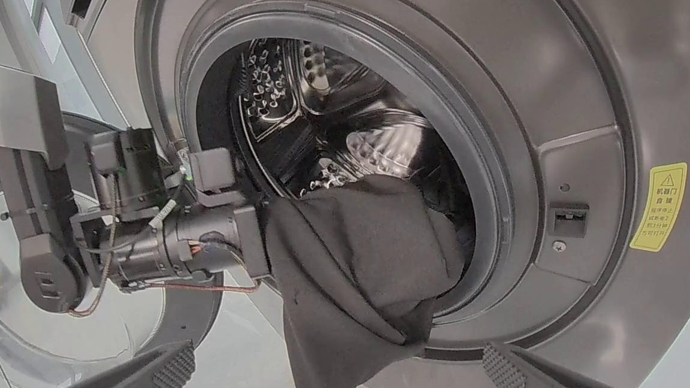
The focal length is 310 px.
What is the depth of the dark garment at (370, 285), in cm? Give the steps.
Physical size ≈ 12.7 cm
Endpoints: (346, 185), (389, 363)
Apparent size = sqrt((389 - 346)^2 + (363 - 185)^2) = 183 px
Depth = focal length * physical size / apparent size = 310 * 12.7 / 183 = 21.5 cm
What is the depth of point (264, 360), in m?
0.672
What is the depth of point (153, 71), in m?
0.282
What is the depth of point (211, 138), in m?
0.318
